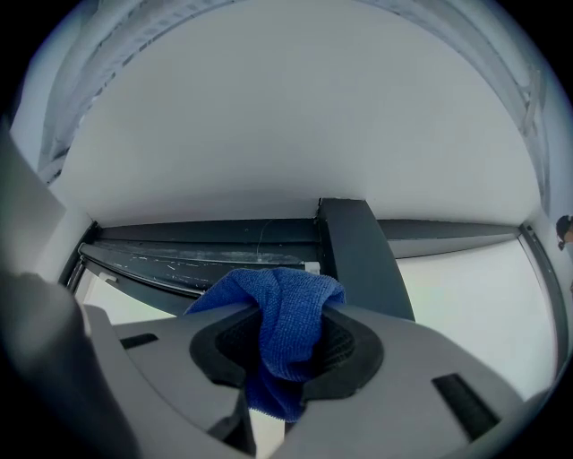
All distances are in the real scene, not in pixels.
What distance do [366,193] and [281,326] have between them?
0.207m

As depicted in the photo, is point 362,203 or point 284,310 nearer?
point 284,310

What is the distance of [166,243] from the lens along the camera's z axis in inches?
8.29

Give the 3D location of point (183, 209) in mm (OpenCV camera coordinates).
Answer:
(-198, -38, 223)

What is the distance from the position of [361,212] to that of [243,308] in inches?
7.33

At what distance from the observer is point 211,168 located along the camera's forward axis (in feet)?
0.535

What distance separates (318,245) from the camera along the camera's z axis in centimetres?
19.4

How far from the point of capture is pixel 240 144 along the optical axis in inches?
5.56

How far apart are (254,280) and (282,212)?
0.152 metres

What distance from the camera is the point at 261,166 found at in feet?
0.538

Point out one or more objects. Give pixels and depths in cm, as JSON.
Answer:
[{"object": "post", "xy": [358, 255], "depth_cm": 13.8}, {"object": "cloth", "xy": [285, 327], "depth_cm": 7.4}]

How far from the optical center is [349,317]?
0.066m

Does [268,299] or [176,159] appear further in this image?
[176,159]

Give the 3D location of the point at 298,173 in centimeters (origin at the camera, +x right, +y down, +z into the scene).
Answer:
(1.5, -7.4, 17.1)

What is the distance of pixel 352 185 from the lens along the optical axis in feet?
0.592

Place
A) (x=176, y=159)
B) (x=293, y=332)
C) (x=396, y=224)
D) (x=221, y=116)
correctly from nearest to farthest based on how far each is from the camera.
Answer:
(x=293, y=332), (x=221, y=116), (x=176, y=159), (x=396, y=224)

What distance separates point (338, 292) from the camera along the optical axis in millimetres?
94

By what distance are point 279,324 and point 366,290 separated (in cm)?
8.9
